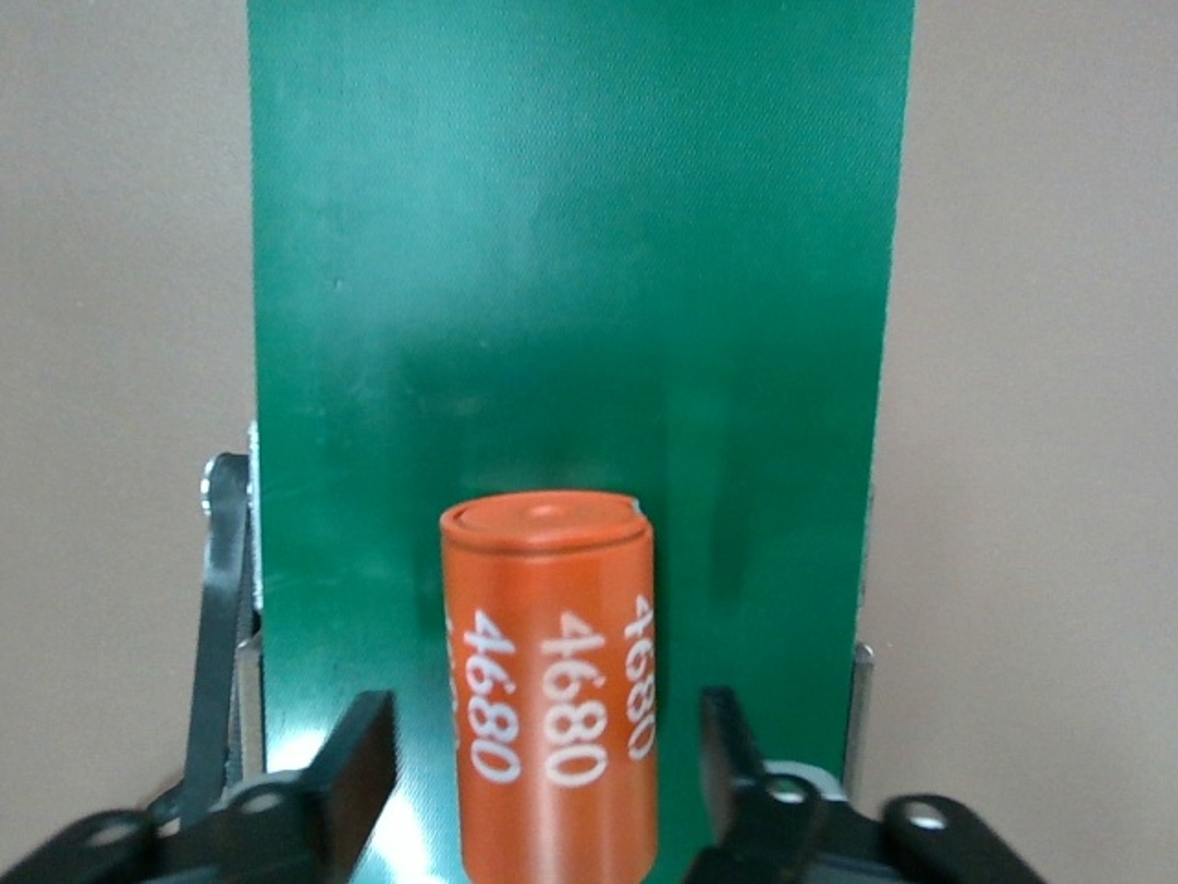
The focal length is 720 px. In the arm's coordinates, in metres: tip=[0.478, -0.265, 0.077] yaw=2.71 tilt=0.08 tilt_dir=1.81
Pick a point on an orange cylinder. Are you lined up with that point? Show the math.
Orange cylinder: at (547, 684)
Spot straight below the gripper: (550, 719)
Error right in the picture: about 0.001 m
Error up in the picture: about 0.021 m
Picture right, in the arm's axes = (cos(yaw), sin(yaw)) = (cos(2.71), sin(2.71)) = (-0.908, 0.418)
Picture up, in the arm's axes = (-sin(yaw), cos(yaw)) = (-0.418, -0.908)
Move = error right * picture right + error up * picture up = 0.001 * (-0.908, 0.418) + 0.021 * (-0.418, -0.908) = (-0.010, -0.019) m
Target = tip + move = (0.478, -0.265) + (-0.010, -0.019) = (0.468, -0.284) m
Distance to move = sqrt((-0.010)^2 + (-0.019)^2) = 0.021 m
Lined up (within 0.02 m)? 0.021 >= 0.02, so no
